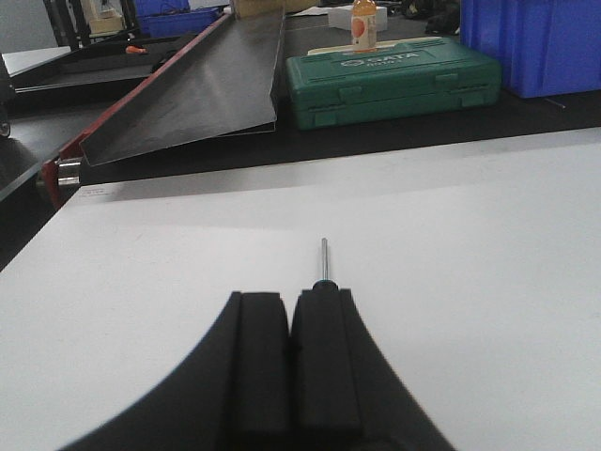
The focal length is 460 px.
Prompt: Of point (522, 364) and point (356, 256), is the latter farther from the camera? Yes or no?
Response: Yes.

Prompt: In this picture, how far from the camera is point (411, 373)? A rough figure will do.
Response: 36 cm.

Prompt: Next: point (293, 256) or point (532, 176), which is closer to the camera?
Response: Point (293, 256).

